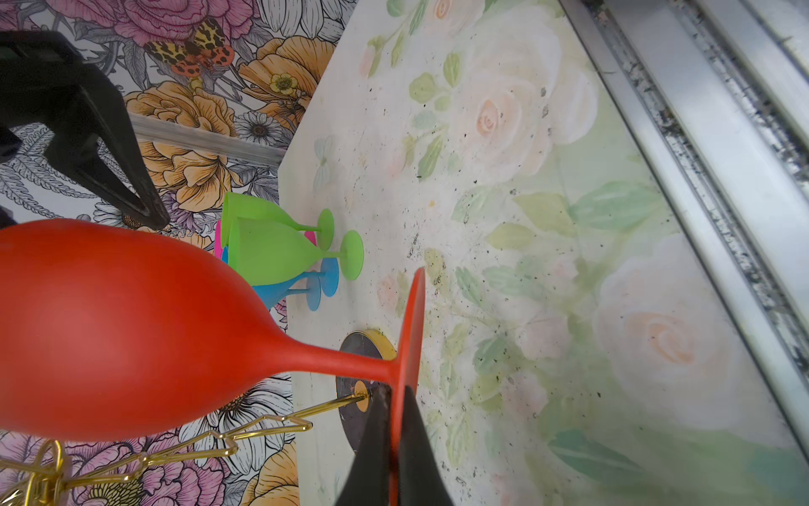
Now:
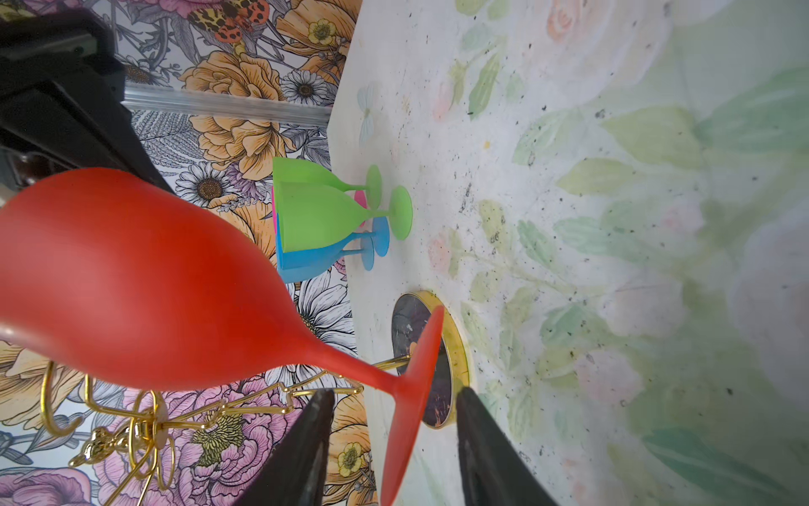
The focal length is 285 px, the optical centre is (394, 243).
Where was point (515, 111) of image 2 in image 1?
[454, 180]
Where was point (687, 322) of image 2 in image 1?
[571, 345]
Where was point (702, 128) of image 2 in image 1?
[572, 210]
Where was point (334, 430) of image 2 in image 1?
[259, 495]
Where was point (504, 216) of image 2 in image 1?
[444, 262]
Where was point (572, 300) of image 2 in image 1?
[497, 332]
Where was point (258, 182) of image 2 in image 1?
[197, 214]
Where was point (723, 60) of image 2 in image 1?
[580, 170]
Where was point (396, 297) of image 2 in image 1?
[342, 337]
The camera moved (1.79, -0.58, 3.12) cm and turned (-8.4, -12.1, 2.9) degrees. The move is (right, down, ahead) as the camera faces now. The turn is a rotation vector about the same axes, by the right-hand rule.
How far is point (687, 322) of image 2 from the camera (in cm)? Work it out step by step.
Same point in image 1: (571, 345)
Lens distortion: small
Without the rotation = (571, 345) rotated by (8.4, 12.1, -2.9) degrees = (663, 302)
Parallax in x = 663 - 687 = -24 px
Pixels from centre = 663 - 394 = 269 px
Depth = (focal length * move right - pixels from centre * move ahead) / parallax = (285 * 1.79 - 269 * 3.12) / (-24) = (510.15 - 839.28) / (-24) = -329.13 / (-24) = 13.7 cm
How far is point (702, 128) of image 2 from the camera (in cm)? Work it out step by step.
Same point in image 1: (572, 210)
Lens distortion: small
Without the rotation = (572, 210) rotated by (8.4, 12.1, -2.9) degrees = (675, 143)
Parallax in x = 675 - 702 = -27 px
Pixels from centre = 675 - 394 = 281 px
Depth = (focal length * move right - pixels from centre * move ahead) / parallax = (285 * 1.79 - 281 * 3.12) / (-27) = (510.15 - 876.72) / (-27) = -366.57 / (-27) = 13.6 cm
